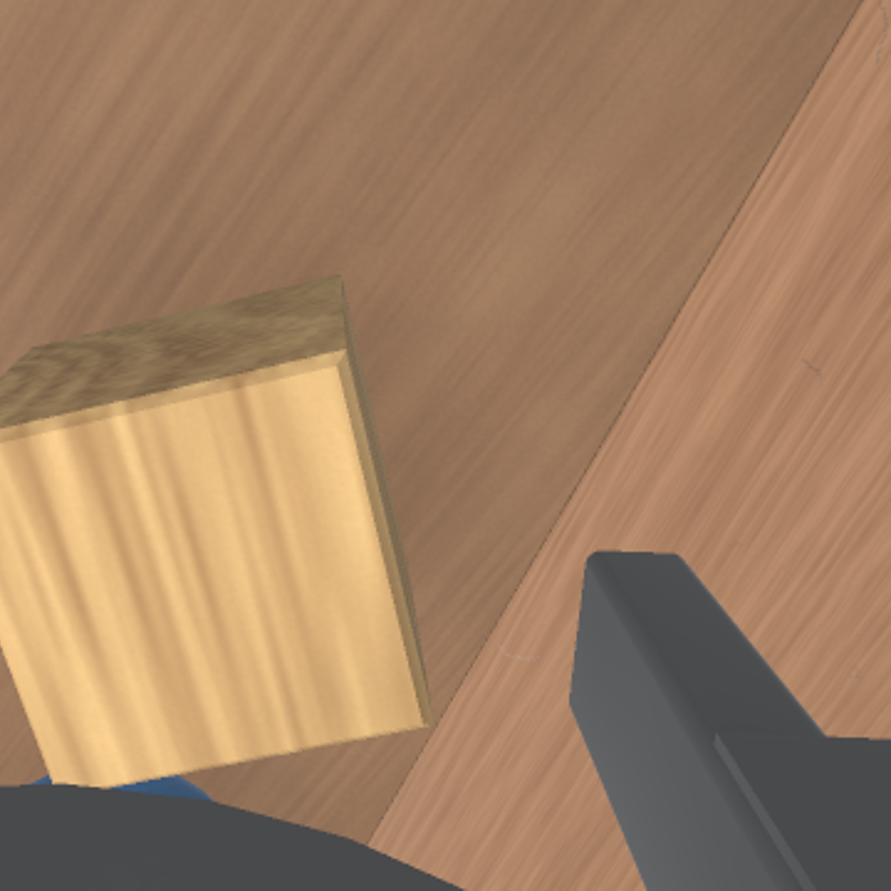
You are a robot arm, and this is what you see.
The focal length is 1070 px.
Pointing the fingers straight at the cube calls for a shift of 0.5 centimeters to the left and 1.1 centimeters up.
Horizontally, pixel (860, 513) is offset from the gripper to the right.
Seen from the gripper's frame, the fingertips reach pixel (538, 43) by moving 4.5 centimeters to the right, 7.3 centimeters up and 5.3 centimeters forward.
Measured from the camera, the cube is 13.7 centimeters away.
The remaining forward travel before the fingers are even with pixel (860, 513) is 5.5 centimeters.
